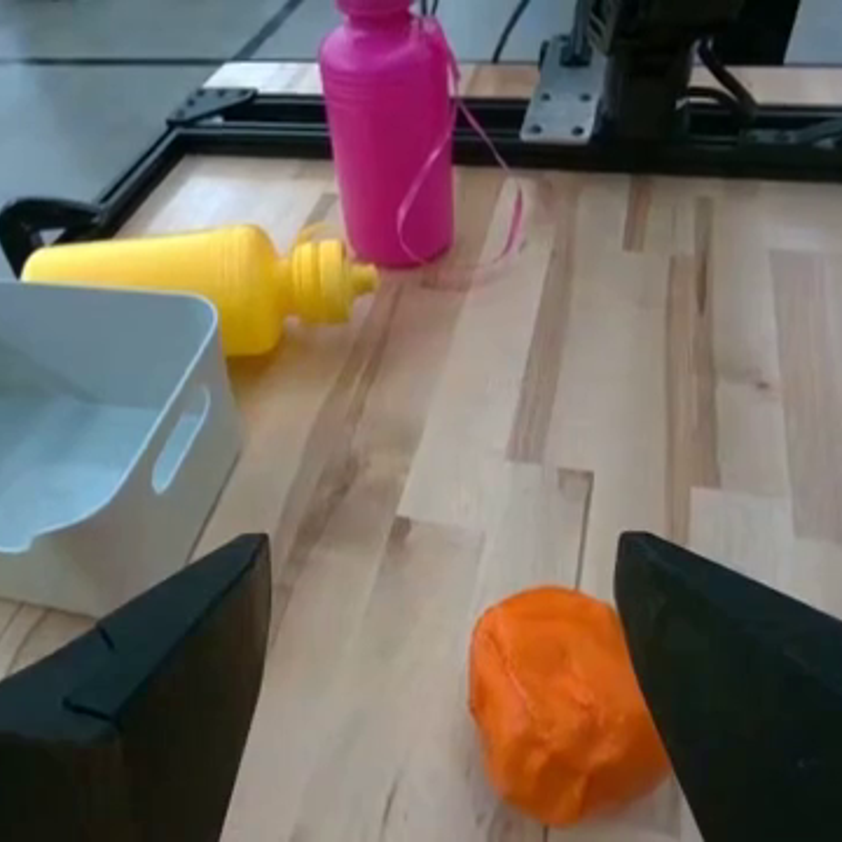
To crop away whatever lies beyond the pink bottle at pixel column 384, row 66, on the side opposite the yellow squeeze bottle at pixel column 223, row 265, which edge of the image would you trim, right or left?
right
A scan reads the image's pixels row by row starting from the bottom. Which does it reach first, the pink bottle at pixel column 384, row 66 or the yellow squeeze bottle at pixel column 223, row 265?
the yellow squeeze bottle
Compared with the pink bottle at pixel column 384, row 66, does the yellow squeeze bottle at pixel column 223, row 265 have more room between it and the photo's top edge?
yes
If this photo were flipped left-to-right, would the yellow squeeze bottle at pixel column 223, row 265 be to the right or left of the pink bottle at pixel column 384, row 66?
right
